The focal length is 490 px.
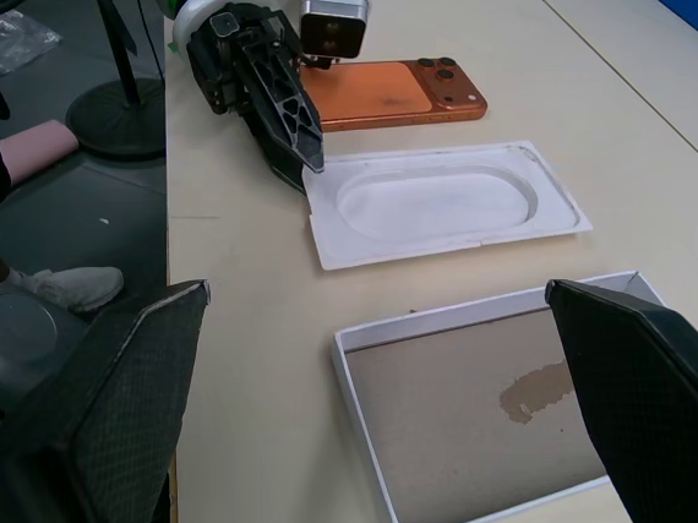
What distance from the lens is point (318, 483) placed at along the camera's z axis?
0.20 m

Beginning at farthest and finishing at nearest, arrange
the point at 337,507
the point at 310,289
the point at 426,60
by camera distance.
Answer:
1. the point at 426,60
2. the point at 310,289
3. the point at 337,507

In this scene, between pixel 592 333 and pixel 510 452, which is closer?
pixel 592 333

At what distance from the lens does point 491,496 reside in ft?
0.65

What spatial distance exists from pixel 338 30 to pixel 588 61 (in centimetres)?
28.8

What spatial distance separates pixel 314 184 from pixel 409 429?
15.8cm

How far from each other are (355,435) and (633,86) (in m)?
0.42

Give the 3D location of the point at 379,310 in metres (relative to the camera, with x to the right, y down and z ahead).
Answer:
(0.016, 0.026, 0.259)

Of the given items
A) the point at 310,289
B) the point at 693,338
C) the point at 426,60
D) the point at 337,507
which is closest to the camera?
the point at 693,338

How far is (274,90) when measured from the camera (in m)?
0.28

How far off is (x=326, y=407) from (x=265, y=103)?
0.17m

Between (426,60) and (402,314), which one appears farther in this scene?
(426,60)

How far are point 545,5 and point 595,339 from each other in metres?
0.57

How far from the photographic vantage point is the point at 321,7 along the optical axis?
29.1 centimetres

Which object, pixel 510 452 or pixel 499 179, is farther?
pixel 499 179

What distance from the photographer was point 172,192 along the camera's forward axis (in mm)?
307

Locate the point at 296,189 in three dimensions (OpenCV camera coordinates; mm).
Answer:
(-33, -46, 311)

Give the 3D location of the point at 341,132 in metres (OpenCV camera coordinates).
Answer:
(-0.006, -0.091, 0.343)

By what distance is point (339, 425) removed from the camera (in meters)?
0.22

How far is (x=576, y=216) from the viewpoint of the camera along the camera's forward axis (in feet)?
1.03

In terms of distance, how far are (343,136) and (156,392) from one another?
0.29 m

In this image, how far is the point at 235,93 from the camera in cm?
29.7

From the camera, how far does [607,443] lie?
0.08 metres
